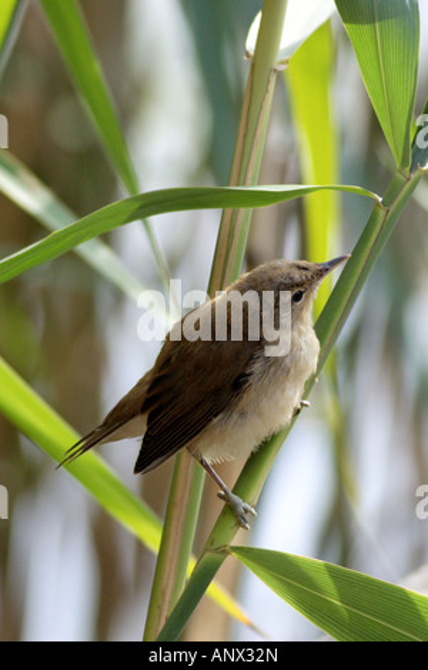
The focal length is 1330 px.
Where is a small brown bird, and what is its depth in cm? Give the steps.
Pixel: (224, 375)
Edges: (136, 472), (347, 255)
Size in pixels = sqrt((347 - 136)^2 + (472 - 255)^2) = 303 px
Actual size: about 8.4 cm
Distance = focal length * actual size / size in pixels = 1330 * 8.4 / 303 = 36.9 cm
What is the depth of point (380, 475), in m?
0.465
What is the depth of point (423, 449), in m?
0.465
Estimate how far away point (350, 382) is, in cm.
45.1
